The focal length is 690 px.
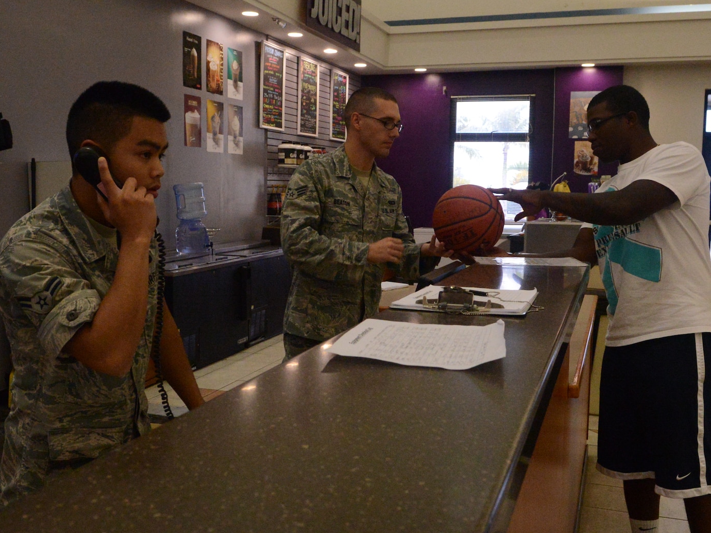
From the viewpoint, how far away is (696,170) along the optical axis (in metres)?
2.28

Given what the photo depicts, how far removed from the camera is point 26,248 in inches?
53.1

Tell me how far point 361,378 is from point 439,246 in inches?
50.0

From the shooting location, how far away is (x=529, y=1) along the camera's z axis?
976 cm

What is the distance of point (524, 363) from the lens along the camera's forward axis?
1.49m

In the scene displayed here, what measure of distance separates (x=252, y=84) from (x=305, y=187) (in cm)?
507

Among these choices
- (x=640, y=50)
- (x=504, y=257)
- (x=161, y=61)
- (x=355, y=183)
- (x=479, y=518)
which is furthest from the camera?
(x=640, y=50)

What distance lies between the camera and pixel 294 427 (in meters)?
1.07

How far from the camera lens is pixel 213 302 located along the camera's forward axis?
233 inches

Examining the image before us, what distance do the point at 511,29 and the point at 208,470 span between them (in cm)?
969

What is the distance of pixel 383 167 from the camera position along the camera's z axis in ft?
34.5

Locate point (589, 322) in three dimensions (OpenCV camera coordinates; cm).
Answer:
(110, 26, 327)

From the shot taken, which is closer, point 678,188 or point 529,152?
point 678,188

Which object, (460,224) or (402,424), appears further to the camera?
(460,224)

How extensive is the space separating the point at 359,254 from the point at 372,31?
24.9 ft

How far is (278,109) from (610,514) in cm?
581

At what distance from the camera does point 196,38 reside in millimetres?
6400

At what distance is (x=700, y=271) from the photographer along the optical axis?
2291 millimetres

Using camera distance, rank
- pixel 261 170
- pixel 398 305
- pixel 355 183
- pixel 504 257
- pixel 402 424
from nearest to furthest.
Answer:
pixel 402 424 → pixel 398 305 → pixel 355 183 → pixel 504 257 → pixel 261 170

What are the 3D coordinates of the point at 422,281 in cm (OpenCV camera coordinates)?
(28, 7, 293)

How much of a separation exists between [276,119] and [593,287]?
436 cm

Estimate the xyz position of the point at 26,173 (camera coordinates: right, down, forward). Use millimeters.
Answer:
(-2265, -642, 4667)

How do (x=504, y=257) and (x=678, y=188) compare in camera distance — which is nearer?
(x=678, y=188)
